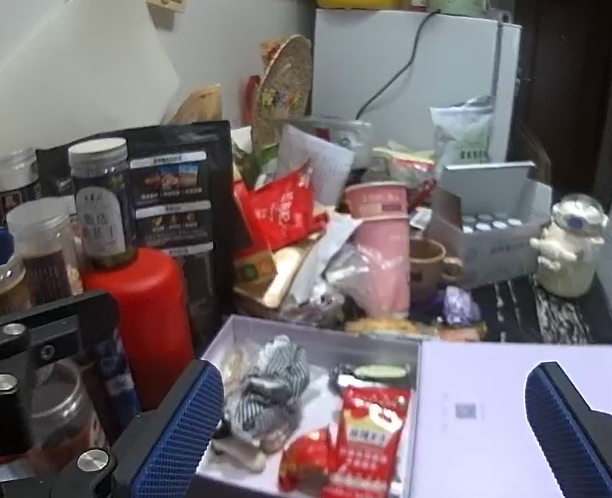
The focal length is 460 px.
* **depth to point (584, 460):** 7 cm.
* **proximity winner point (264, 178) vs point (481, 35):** Point (264, 178).
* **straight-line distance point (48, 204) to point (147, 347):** 17 cm.
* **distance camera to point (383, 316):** 55 cm.
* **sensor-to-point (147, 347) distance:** 42 cm.
